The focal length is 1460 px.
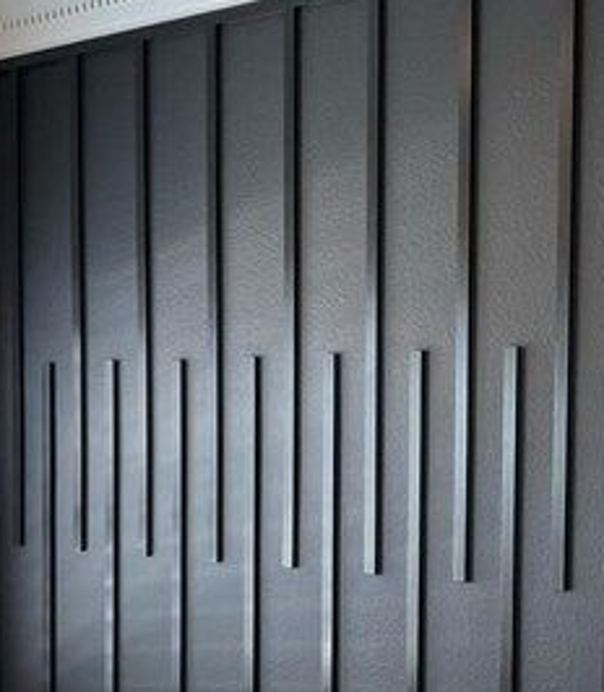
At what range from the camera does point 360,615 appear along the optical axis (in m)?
3.58

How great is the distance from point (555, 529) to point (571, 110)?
926 millimetres

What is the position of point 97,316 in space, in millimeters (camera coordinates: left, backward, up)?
(585, -4299, 81)

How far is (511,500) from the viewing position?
10.7ft

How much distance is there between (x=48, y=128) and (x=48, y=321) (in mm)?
566

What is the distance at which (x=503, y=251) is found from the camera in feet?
11.0

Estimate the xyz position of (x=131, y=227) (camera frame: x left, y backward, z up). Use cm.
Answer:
(47, -421, 33)

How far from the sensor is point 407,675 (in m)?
3.46

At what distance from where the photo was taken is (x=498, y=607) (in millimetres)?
3302

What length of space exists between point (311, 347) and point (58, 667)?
1.36 metres

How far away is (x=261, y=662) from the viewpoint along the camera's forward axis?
381 cm

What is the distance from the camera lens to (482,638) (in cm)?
333

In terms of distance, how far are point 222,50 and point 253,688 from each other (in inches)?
66.8

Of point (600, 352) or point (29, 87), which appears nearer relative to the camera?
point (600, 352)

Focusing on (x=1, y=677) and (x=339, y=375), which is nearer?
(x=339, y=375)

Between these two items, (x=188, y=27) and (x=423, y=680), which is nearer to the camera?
(x=423, y=680)

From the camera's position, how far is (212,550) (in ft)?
12.9

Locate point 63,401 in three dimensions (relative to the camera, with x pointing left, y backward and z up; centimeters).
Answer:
(70, -438, -17)

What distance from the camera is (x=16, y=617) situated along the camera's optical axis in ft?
14.7

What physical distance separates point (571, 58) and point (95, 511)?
1.93 metres

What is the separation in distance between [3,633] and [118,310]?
1102 mm
